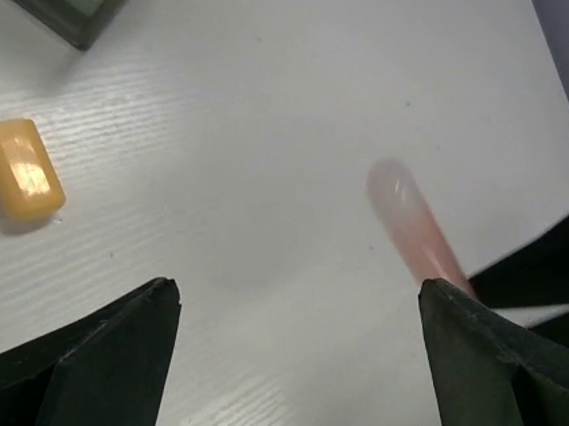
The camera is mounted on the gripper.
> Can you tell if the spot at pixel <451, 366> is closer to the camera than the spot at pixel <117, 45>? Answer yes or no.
yes
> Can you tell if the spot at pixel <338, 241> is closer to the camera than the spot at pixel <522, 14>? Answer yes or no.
yes
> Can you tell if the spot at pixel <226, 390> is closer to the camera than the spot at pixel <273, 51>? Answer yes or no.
yes
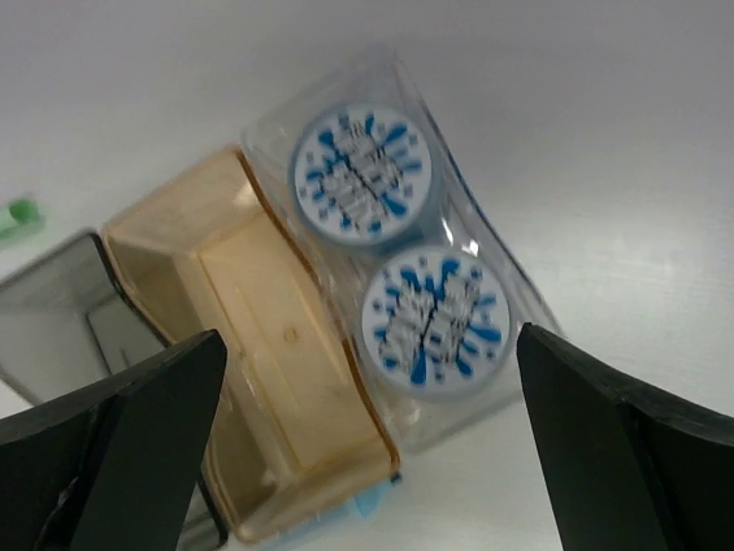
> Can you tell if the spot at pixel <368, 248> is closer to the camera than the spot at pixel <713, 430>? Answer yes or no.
no
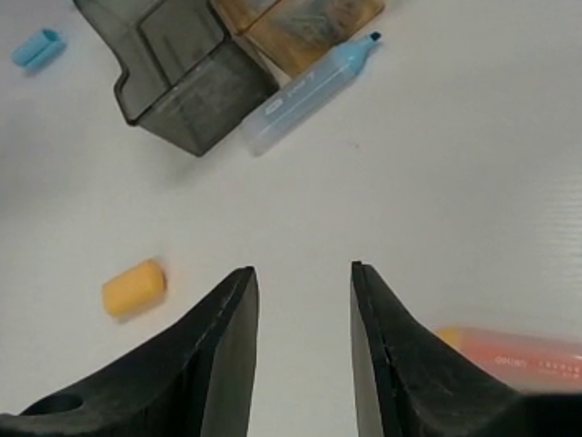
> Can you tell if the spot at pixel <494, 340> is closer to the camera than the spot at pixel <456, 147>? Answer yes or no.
yes
